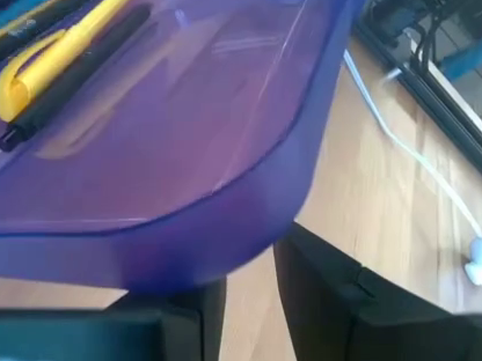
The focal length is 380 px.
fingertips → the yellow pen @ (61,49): 13.6 cm.
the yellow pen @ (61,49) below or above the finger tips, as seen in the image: Above.
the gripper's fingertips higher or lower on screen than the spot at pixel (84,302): Higher.
